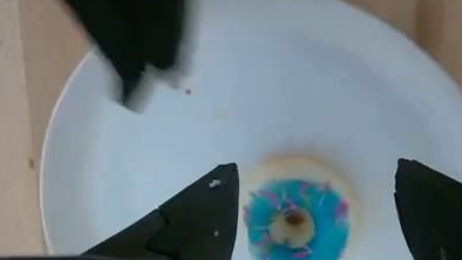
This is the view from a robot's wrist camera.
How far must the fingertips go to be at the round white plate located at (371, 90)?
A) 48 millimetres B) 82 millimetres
A

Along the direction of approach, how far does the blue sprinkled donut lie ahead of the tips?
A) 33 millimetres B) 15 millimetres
A

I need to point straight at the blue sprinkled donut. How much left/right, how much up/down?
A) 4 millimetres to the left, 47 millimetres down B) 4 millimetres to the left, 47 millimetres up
A

